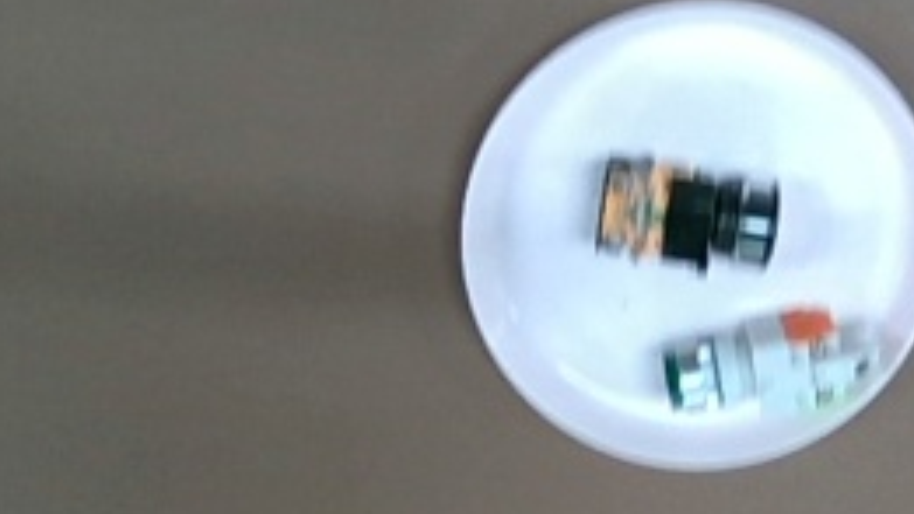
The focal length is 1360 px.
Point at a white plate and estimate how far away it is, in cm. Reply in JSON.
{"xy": [716, 85], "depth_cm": 51.2}
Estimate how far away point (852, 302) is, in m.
0.54
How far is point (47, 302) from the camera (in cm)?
53.5
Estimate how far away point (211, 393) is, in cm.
54.9
